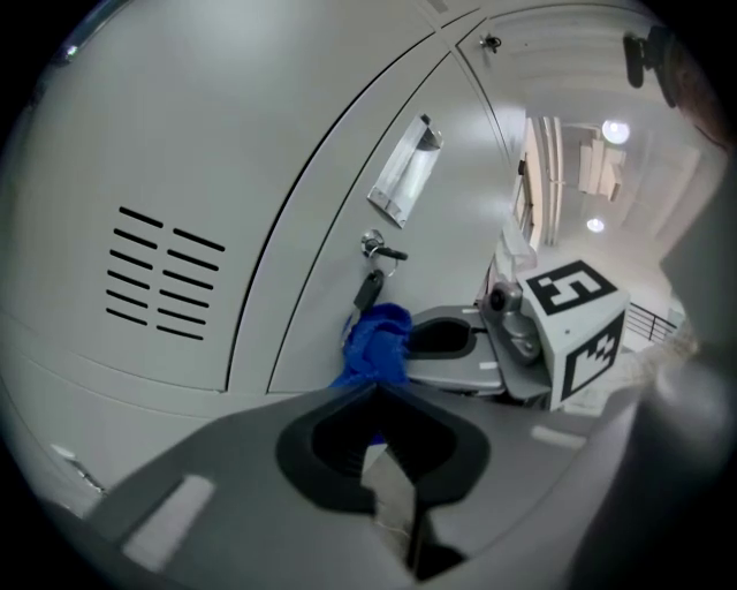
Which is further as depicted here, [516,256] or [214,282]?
[516,256]

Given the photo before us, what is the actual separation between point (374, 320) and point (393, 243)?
6.6 cm

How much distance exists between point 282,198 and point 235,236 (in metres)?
0.03

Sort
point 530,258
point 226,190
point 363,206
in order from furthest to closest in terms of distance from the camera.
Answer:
1. point 530,258
2. point 363,206
3. point 226,190

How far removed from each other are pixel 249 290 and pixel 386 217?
0.359 ft

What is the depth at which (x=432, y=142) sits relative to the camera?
12.6cm

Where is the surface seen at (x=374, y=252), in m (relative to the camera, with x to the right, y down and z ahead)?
(0.003, -0.030, 0.123)

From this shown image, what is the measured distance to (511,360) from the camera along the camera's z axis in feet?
0.30

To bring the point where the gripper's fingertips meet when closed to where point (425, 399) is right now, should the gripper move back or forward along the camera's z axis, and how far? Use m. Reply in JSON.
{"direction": "back", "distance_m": 0.035}

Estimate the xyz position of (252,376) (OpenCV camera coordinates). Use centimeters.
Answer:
(-8.7, 6.0, 10.7)

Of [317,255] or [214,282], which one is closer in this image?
[214,282]

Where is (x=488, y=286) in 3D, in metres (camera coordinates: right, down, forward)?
(0.583, -0.041, 0.762)

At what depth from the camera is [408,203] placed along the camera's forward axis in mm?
136

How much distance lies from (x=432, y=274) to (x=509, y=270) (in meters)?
0.91

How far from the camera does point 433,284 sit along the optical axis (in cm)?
19.9

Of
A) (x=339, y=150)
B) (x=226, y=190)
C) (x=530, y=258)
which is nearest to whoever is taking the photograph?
(x=226, y=190)

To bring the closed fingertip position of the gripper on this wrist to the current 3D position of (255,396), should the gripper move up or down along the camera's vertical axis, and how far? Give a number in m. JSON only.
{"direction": "down", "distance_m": 0.029}

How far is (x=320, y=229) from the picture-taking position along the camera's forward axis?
0.10 m

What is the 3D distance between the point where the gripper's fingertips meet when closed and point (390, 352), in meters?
0.02

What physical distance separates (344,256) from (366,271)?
0.077ft

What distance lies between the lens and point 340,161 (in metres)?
0.09

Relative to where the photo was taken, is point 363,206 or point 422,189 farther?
point 422,189

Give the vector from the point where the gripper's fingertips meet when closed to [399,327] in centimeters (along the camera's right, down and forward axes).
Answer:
(1.3, -2.9, 1.7)

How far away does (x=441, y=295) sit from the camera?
0.22m

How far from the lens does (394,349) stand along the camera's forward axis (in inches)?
4.19

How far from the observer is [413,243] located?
157 millimetres

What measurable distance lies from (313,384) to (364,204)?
6.15 inches
